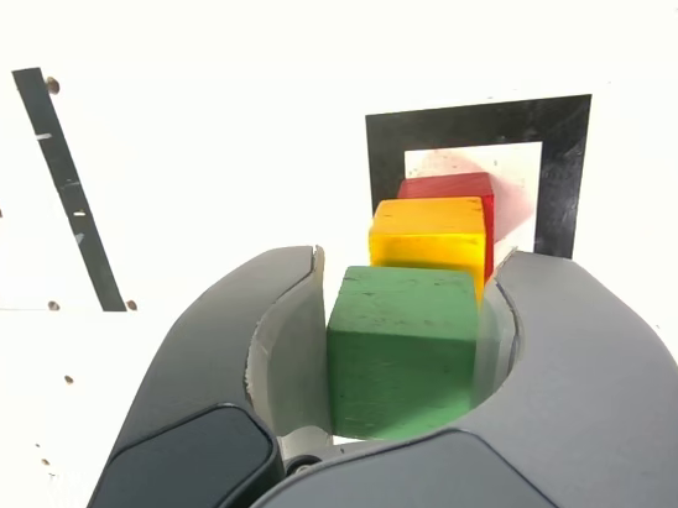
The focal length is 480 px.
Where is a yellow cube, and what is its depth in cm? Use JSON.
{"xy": [428, 231], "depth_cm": 16.8}
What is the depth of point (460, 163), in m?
0.230
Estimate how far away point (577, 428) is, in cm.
6.1
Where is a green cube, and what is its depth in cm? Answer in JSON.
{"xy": [426, 365], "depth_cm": 11.7}
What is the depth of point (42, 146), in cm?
28.0
